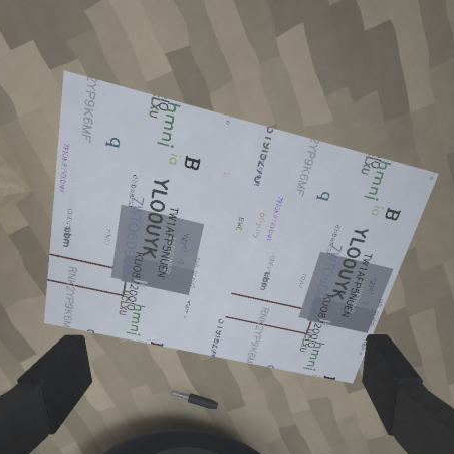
So how far away from us is the plug at pixel (197,400) in this picture? 0.282 metres
Which is closest to the pincers, the spot at (157,30) or the sheet of paper at pixel (222,232)? the sheet of paper at pixel (222,232)
Based on this wrist cam shot, is the plug at pixel (197,400) left of where the TCP is now? yep
How far vertically does the plug at pixel (197,400) sit from the gripper's forward line, in the gripper's own frame? down by 0.155 metres
